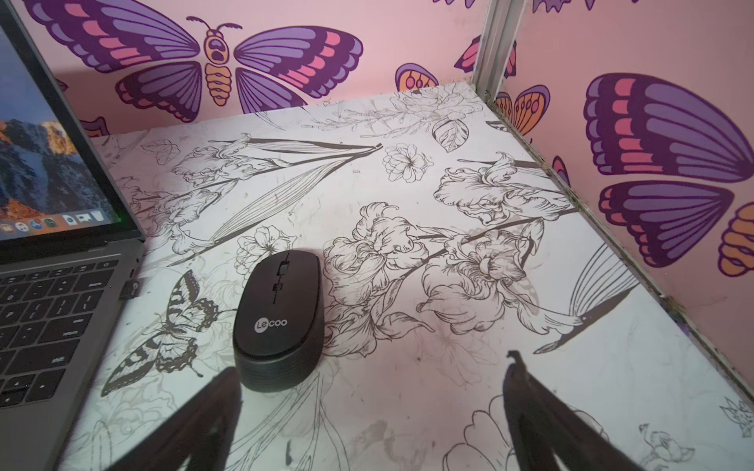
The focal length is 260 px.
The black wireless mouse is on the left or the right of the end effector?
Left.
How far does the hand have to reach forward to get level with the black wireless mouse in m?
About 0.062 m.
